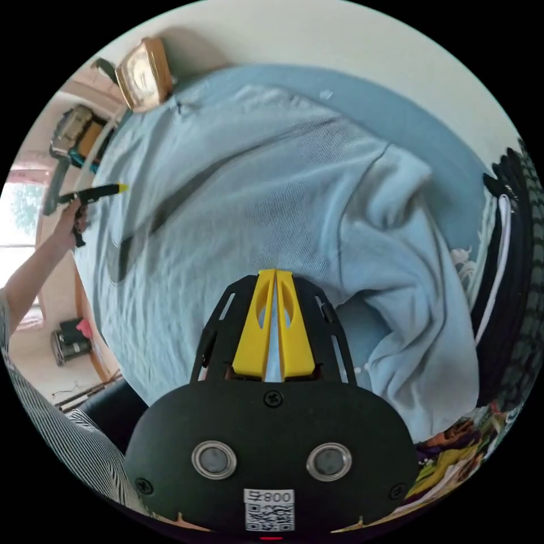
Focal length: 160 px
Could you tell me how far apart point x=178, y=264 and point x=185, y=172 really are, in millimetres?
197 millimetres
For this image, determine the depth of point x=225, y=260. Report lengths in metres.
0.240 metres
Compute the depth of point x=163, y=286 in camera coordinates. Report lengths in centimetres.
28.7 centimetres
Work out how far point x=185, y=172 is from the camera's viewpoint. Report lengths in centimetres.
26.1 centimetres
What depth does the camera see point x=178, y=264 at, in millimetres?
270 millimetres
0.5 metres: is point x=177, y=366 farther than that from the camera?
no
